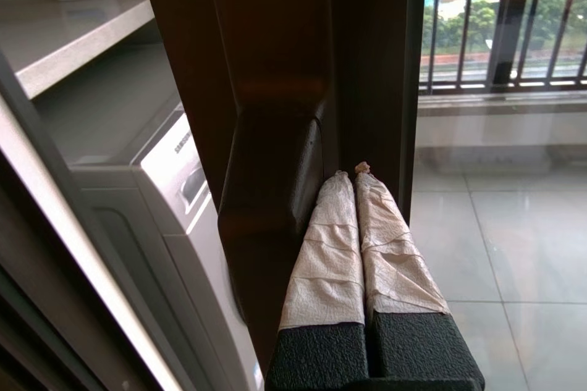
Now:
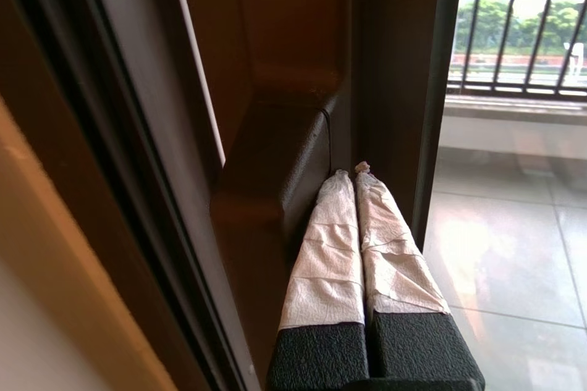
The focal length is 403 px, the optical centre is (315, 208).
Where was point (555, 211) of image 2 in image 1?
[470, 197]
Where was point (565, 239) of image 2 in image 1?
[480, 222]
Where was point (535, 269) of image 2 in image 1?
[455, 253]
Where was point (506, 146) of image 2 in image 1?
[421, 141]
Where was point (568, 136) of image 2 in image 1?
[475, 126]
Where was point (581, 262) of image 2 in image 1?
[495, 241]
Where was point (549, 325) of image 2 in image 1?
[470, 303]
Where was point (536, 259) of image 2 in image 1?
[455, 243]
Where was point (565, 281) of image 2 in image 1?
[482, 261]
